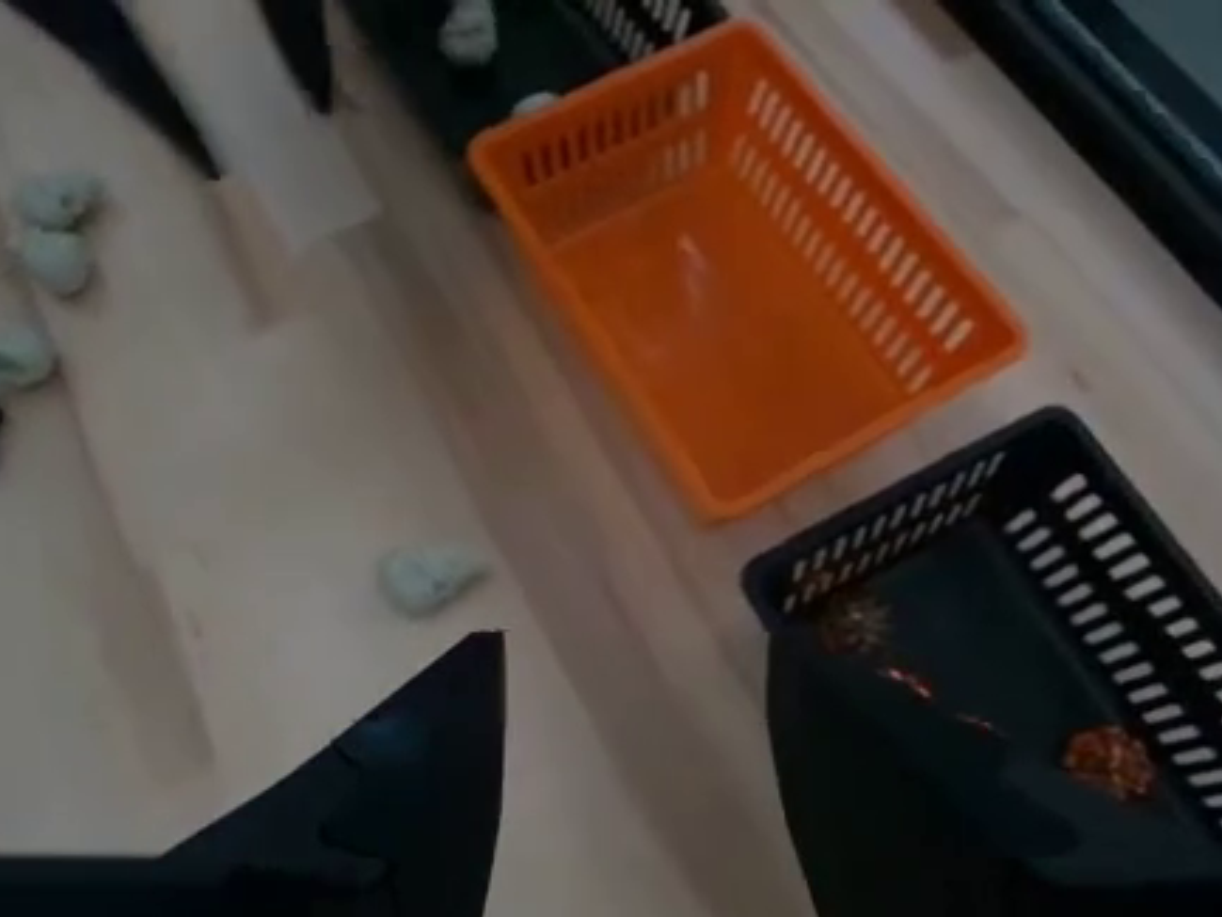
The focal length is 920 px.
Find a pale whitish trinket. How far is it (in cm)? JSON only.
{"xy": [427, 574], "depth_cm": 29.8}
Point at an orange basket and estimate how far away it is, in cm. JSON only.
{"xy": [783, 314], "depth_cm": 33.7}
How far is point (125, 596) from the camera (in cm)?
30.7
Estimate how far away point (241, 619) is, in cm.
30.4
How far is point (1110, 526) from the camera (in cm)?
26.5
